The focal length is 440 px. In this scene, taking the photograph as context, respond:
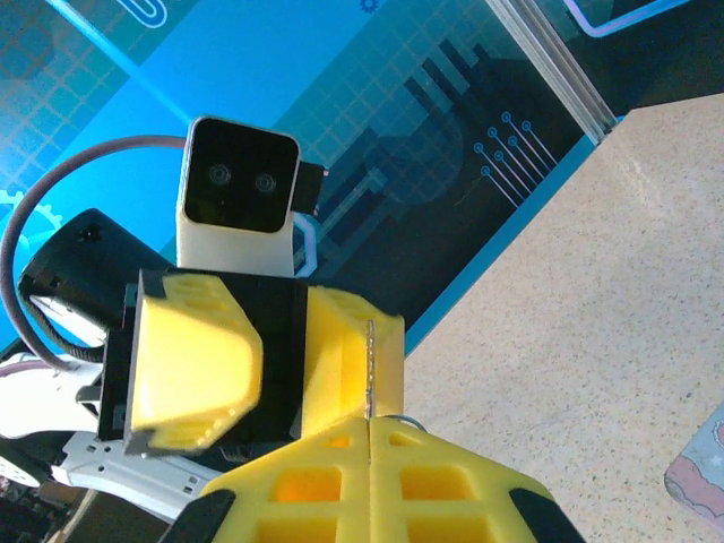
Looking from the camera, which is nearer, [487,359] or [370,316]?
[370,316]

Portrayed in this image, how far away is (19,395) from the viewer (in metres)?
0.344

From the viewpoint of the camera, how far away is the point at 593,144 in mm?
800

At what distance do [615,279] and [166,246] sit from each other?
63.8 centimetres

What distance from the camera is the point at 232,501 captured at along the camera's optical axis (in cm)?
6.1

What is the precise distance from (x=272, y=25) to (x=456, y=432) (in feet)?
2.094

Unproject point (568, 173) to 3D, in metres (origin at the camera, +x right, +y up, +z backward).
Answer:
(0.363, 0.182, -0.782)

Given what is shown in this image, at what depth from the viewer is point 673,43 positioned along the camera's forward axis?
1.955ft

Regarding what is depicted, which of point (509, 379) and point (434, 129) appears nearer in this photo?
point (509, 379)

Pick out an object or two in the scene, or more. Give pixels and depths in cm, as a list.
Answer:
- key [370,360]: 11.5 cm

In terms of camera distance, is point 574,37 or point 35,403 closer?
point 35,403

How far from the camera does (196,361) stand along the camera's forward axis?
0.106 meters

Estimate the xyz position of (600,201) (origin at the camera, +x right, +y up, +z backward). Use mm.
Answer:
(341, 107, -634)

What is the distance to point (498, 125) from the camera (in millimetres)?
783

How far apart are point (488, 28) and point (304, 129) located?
0.356 metres

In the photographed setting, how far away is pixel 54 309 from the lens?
0.731ft

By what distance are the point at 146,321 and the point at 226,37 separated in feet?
2.211

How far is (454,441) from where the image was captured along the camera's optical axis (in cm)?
53.1
